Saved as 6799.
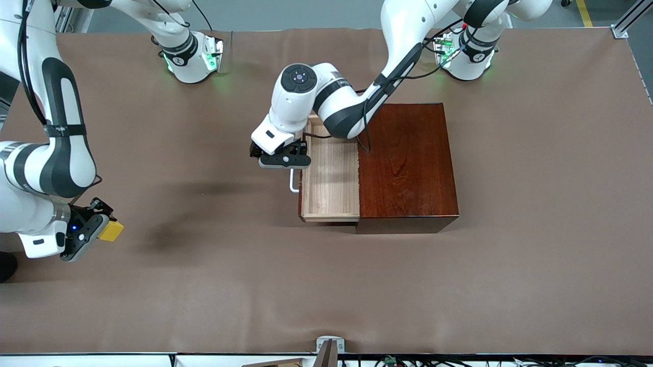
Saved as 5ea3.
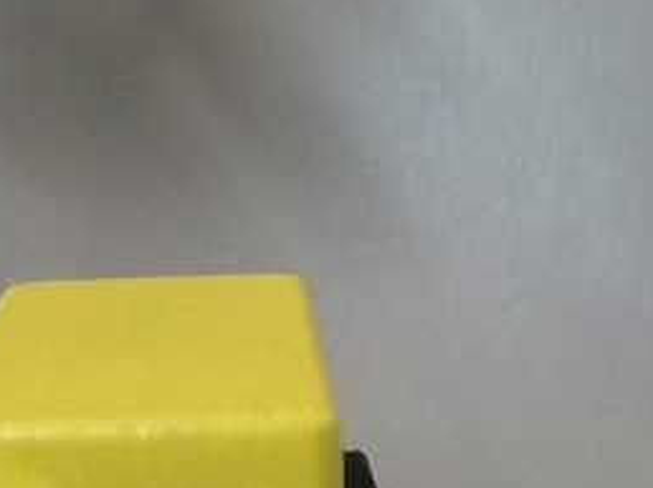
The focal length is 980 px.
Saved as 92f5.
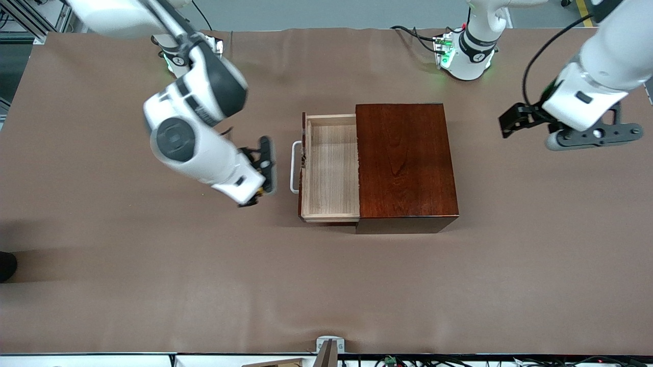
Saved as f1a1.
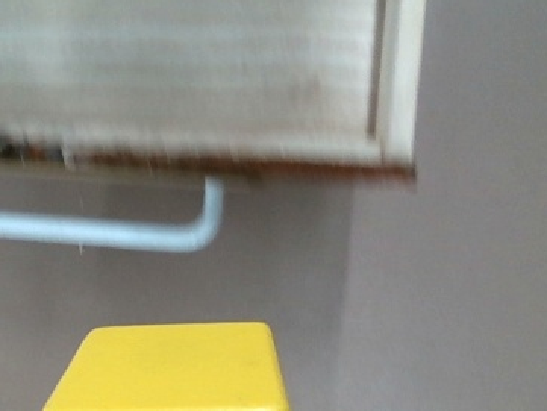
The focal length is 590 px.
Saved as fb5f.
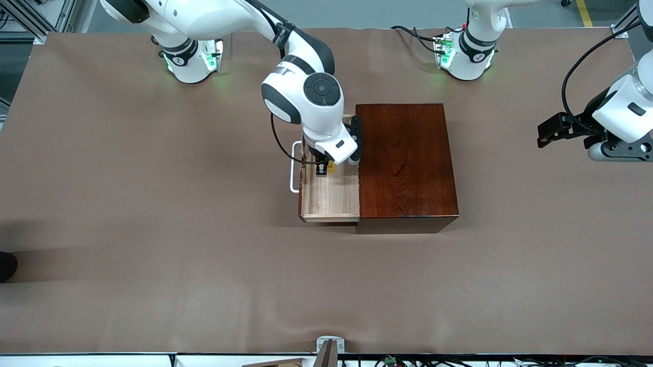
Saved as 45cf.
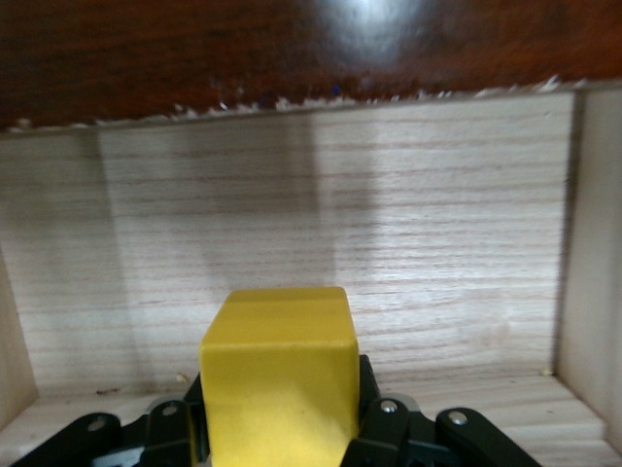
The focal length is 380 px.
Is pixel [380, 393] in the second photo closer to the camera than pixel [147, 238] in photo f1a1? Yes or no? No.
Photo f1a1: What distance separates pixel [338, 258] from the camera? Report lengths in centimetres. 40.3
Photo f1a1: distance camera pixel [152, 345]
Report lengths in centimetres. 14.7
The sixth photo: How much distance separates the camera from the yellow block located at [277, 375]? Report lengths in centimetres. 11.7
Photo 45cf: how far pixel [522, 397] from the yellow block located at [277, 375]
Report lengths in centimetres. 14.8
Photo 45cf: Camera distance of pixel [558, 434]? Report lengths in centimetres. 17.5
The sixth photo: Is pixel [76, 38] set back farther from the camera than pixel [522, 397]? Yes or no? No.
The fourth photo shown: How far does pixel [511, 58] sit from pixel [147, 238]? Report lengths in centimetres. 27.6
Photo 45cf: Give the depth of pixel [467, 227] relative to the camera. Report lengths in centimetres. 19.2
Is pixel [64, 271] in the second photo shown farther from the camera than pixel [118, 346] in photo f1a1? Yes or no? Yes.
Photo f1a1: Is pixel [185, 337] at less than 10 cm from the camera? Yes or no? No.
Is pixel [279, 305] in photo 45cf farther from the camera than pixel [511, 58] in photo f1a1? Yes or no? No.
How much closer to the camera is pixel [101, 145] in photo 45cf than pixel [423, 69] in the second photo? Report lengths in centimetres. 11.5
